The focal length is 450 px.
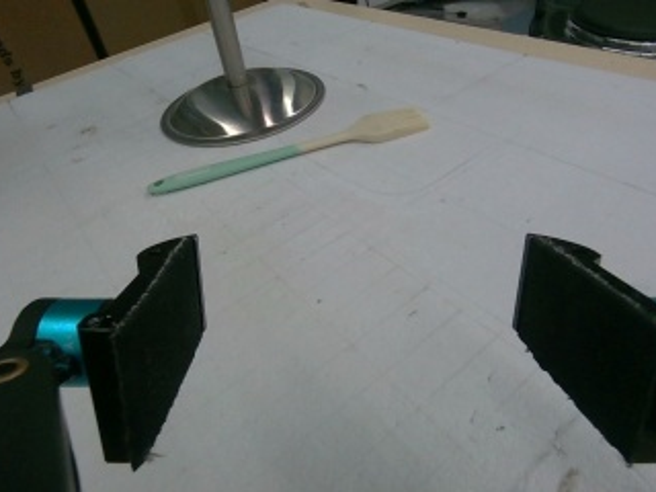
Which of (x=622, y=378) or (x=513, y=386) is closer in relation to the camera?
(x=622, y=378)

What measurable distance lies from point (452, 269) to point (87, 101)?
42.8cm

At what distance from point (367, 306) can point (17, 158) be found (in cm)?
35.5

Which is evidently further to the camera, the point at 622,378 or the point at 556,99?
the point at 556,99

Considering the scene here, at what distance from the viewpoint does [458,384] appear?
0.577 feet

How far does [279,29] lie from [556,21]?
130.0cm

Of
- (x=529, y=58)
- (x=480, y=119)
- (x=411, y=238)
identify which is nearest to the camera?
(x=411, y=238)

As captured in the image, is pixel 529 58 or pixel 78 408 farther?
pixel 529 58

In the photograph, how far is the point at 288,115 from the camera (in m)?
0.36

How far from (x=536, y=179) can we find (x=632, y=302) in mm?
213

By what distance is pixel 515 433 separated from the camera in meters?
0.16

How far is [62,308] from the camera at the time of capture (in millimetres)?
75

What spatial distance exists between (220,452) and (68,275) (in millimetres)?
154

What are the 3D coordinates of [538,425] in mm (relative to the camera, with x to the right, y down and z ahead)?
(75, 64, 160)

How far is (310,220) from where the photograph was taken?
0.26 m

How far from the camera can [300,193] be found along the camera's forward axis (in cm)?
28.4

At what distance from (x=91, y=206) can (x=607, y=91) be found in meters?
0.38

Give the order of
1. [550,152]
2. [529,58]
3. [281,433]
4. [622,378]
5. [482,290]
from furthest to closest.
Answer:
1. [529,58]
2. [550,152]
3. [482,290]
4. [281,433]
5. [622,378]

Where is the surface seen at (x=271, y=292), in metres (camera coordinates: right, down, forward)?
(-0.029, 0.023, 0.224)

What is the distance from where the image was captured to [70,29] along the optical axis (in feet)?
5.52

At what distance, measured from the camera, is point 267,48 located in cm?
50.3

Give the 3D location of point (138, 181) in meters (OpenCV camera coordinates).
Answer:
(-0.140, -0.048, 0.323)

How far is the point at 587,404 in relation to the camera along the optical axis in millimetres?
82
